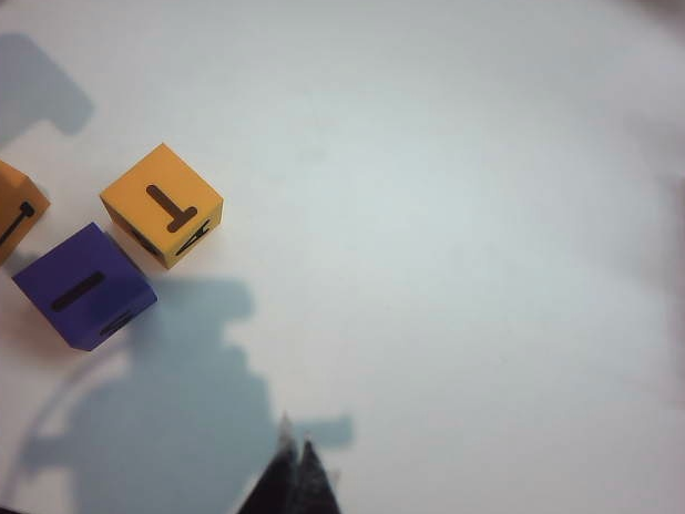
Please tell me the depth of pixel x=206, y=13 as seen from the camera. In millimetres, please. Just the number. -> 395
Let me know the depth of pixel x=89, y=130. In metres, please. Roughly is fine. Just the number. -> 0.35
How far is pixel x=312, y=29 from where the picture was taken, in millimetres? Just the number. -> 418
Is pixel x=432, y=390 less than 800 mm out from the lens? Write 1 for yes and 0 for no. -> 1
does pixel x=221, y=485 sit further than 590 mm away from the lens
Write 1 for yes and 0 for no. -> 0
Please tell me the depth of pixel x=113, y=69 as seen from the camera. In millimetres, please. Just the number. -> 366
